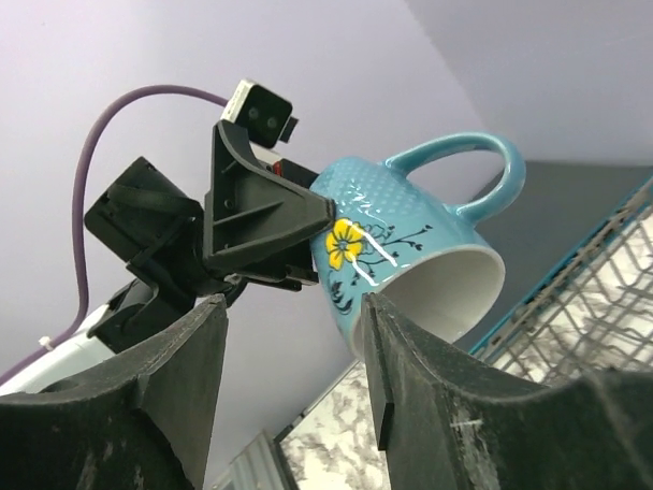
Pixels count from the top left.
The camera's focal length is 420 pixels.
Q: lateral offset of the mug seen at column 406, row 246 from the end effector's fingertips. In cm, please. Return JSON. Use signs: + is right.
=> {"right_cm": 4.5}
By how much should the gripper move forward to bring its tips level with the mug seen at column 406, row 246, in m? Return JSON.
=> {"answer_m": 0.034}
